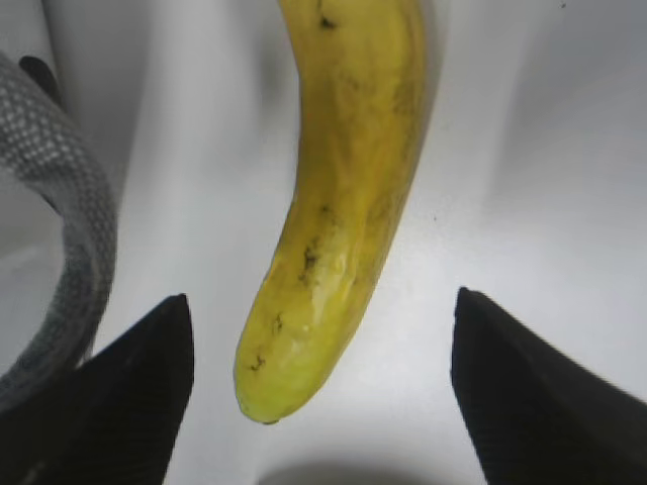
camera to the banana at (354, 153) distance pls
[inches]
5.6 inches.
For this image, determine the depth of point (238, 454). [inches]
9.6 inches.
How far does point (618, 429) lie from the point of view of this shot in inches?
2.6 inches.
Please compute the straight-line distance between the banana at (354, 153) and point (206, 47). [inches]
3.3 inches.
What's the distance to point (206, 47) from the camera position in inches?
7.5 inches.
